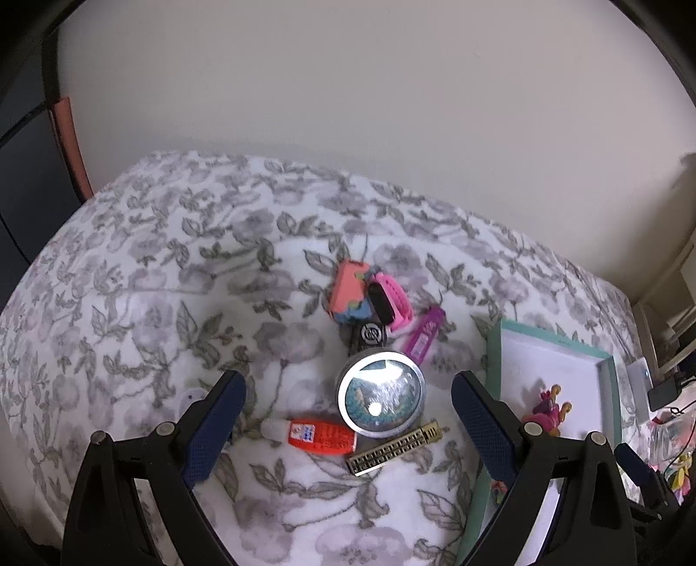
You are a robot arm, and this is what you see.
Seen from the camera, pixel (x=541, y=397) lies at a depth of 219 millimeters.
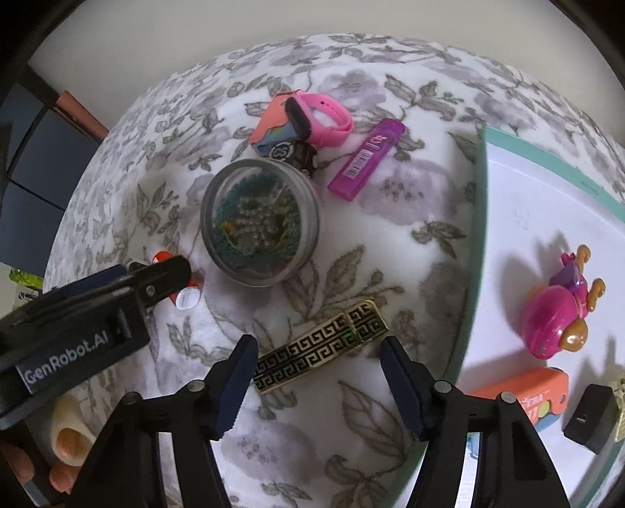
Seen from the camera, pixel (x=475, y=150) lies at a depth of 137 millimeters.
